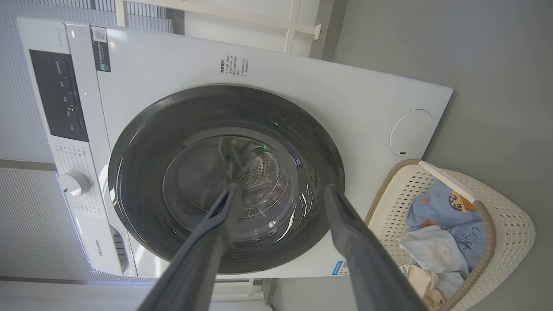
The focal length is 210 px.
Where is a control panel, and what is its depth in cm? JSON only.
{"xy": [58, 94], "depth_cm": 33.2}
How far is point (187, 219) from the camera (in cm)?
49.0
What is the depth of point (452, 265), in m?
0.346
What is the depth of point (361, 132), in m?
0.432
